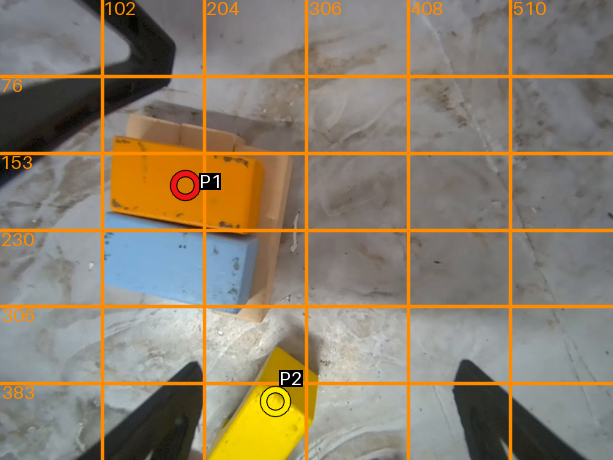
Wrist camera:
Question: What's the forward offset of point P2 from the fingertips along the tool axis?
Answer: About 7 mm along the axis.

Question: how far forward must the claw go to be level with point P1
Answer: That'd be 39 mm.

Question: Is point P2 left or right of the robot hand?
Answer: Pretty sure it's left.

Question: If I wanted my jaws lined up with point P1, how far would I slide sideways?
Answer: Should be 56 mm to the left.

